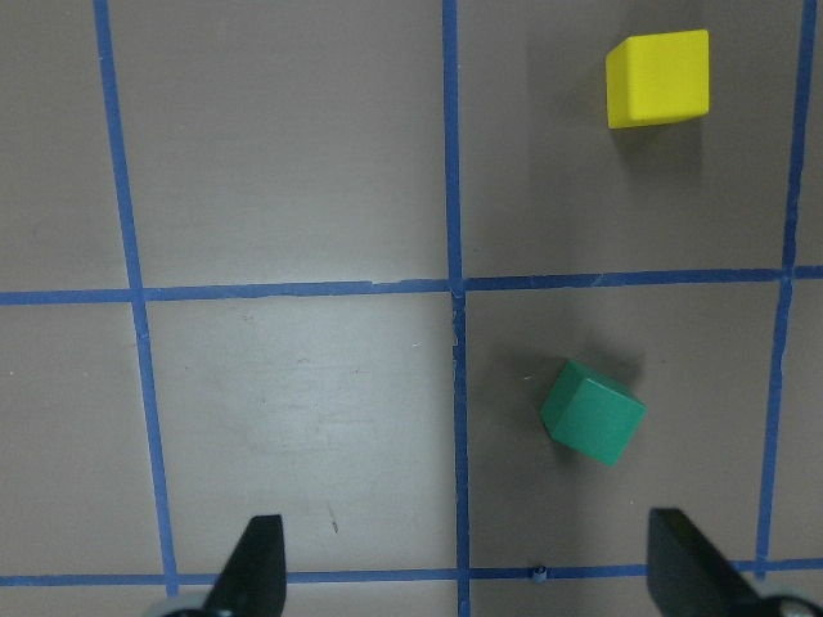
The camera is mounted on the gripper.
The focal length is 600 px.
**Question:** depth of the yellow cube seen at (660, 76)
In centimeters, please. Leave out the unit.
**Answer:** 36.6

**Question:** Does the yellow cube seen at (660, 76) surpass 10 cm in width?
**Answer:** Nope

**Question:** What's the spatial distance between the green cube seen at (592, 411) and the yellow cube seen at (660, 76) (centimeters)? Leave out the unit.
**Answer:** 21.9

